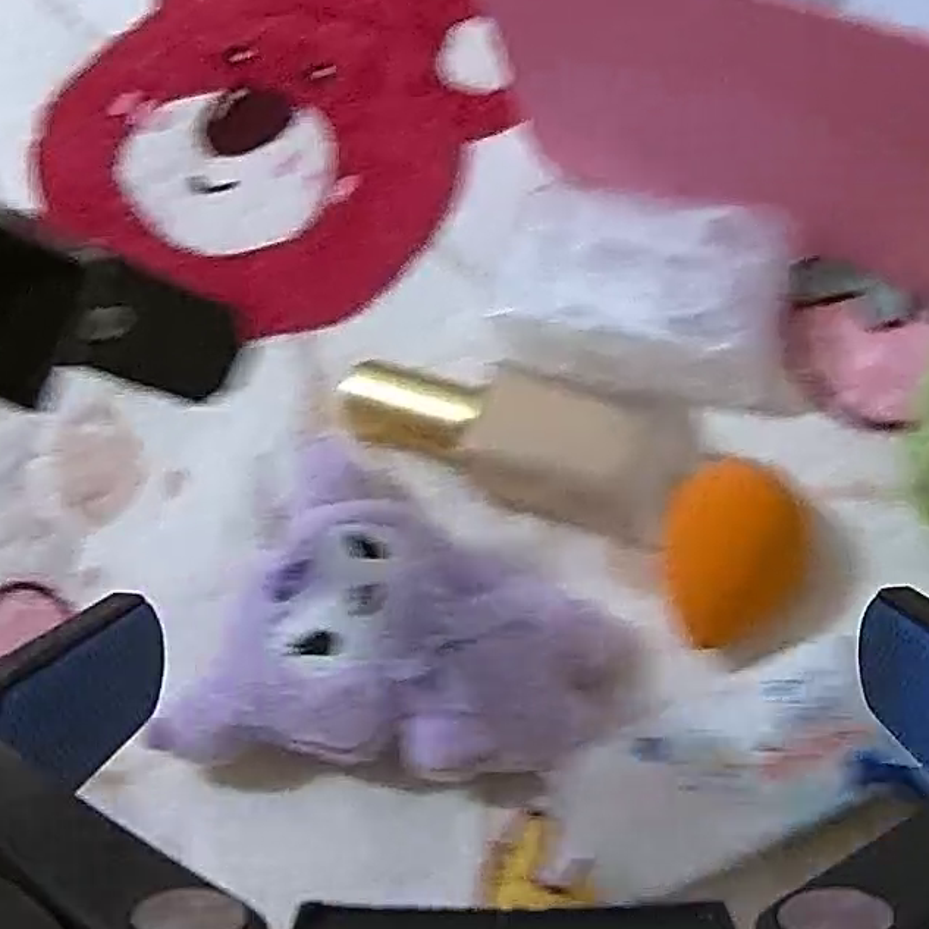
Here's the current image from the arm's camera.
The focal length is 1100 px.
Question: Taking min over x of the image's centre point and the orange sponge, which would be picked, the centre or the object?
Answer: the centre

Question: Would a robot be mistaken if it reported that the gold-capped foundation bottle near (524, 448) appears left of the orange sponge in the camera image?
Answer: no

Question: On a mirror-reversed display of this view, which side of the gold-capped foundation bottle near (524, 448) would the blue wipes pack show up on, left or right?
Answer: left

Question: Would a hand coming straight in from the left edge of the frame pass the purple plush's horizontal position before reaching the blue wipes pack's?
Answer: yes

